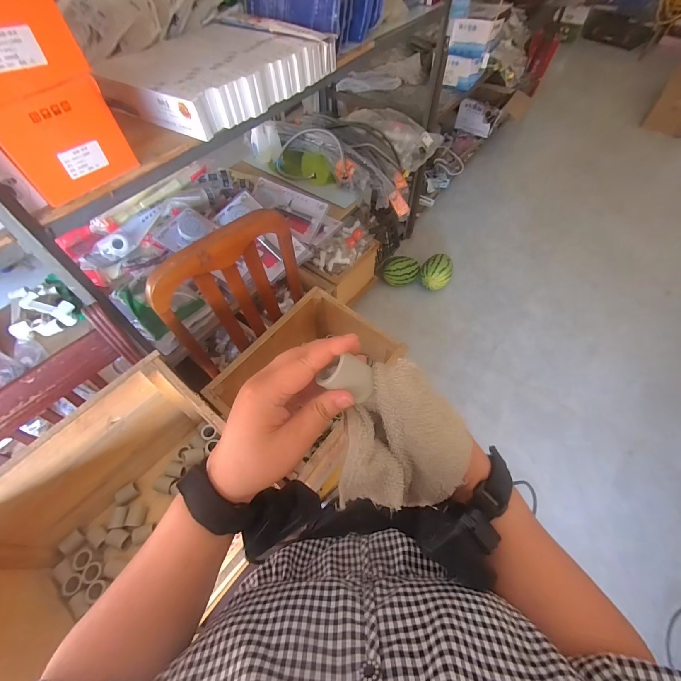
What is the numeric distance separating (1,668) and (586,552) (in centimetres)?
156.7

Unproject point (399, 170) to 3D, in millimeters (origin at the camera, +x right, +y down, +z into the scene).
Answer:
(260, -758, 1453)

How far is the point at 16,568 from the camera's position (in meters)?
0.56

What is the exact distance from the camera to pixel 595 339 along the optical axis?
1613mm

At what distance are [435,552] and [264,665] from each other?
0.400 ft

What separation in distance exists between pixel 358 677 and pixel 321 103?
2252 millimetres

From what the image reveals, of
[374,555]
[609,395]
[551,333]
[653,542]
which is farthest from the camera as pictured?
[551,333]

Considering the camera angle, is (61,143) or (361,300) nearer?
(61,143)

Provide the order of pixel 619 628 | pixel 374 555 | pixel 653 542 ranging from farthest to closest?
pixel 653 542 → pixel 374 555 → pixel 619 628

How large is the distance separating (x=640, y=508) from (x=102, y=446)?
176.8cm

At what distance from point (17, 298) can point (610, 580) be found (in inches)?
85.91

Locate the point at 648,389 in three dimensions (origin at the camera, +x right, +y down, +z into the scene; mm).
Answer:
(1354, 212, 1444)

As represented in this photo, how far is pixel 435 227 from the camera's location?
2.17 metres

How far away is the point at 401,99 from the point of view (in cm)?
174.2

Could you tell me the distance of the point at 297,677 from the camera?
0.620 feet

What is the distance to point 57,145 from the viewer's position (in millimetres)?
512

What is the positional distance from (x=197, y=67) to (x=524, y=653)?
102.3cm

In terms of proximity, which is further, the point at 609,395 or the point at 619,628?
the point at 609,395

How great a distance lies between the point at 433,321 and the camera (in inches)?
67.26

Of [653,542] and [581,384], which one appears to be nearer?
[653,542]

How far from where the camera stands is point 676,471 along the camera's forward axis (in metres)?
1.30

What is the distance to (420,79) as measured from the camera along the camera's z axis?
178.2 centimetres

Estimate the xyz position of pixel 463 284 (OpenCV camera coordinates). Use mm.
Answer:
(678, -310, 1803)
